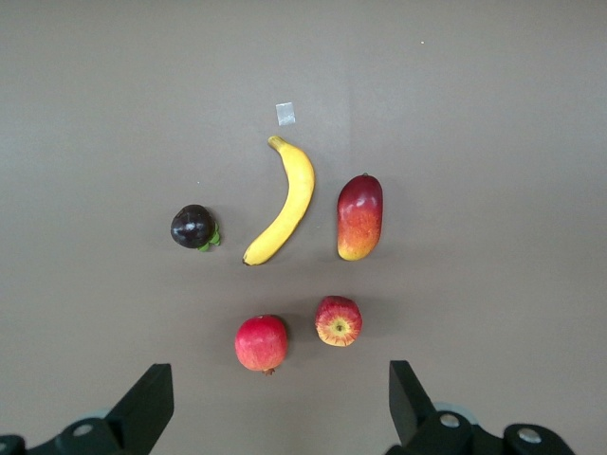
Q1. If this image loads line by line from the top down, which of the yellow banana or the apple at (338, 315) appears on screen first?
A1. the yellow banana

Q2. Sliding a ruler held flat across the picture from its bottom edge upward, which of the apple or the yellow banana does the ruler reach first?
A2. the apple

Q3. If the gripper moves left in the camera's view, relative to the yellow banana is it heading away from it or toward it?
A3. toward it

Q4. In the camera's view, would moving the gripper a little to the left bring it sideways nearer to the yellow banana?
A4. yes

